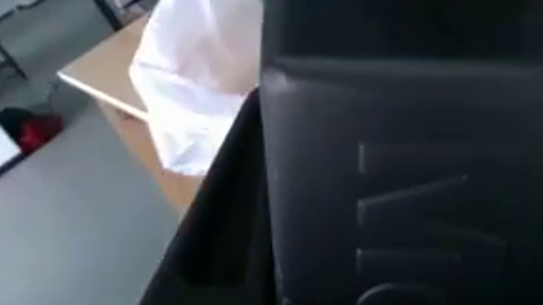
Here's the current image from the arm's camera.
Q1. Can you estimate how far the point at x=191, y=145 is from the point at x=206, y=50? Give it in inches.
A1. 5.2 in.

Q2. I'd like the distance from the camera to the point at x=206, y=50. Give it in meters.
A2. 0.672 m.

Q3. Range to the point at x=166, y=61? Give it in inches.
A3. 25.4 in.

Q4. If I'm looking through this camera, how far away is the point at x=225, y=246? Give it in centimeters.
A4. 8.8 cm.

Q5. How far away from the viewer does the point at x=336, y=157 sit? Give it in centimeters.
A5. 6.2 cm.

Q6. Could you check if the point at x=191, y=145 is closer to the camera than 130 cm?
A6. Yes.

